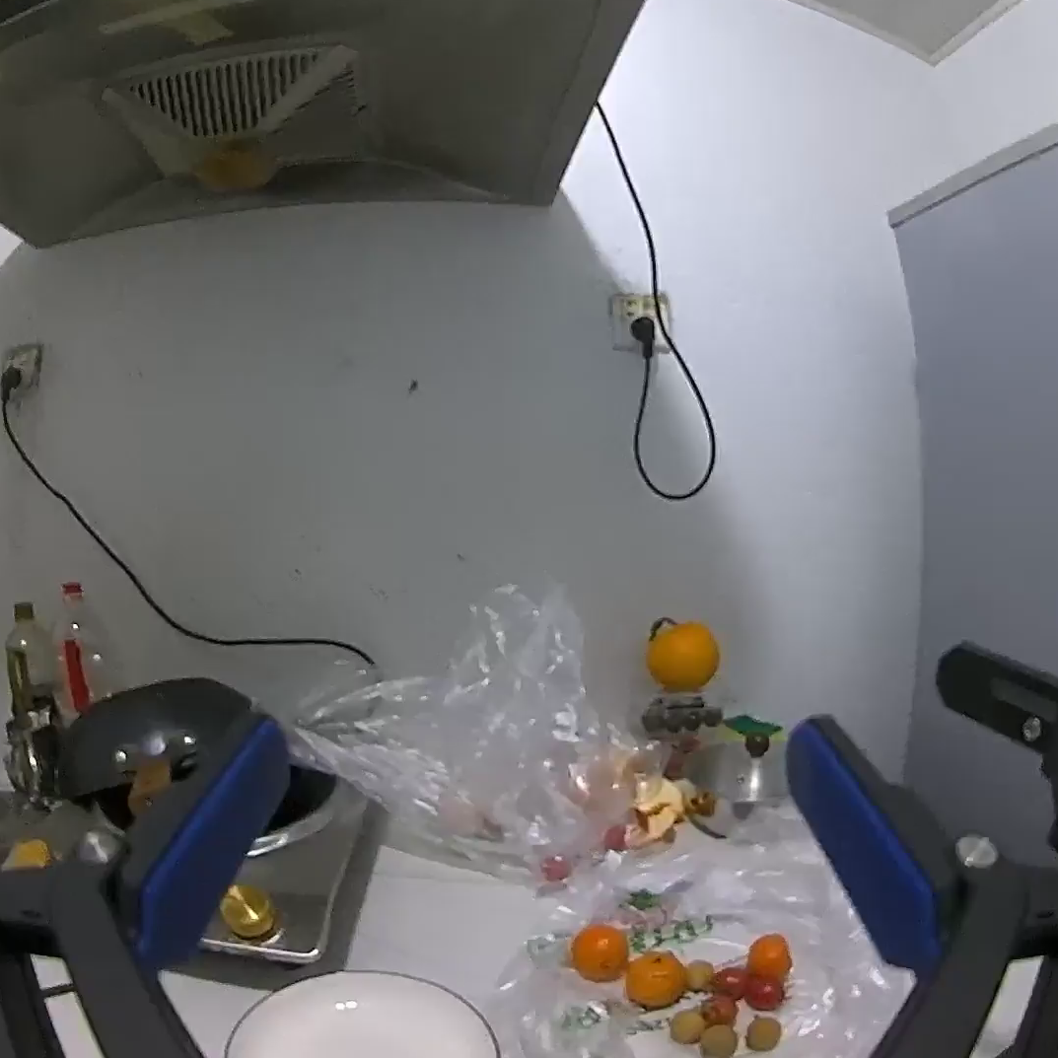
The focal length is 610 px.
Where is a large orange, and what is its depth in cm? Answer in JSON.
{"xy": [680, 655], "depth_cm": 74.5}
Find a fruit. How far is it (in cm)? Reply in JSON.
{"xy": [659, 980], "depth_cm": 34.3}
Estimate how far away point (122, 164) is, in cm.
57.9
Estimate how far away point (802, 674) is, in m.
0.922
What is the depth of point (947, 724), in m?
0.675
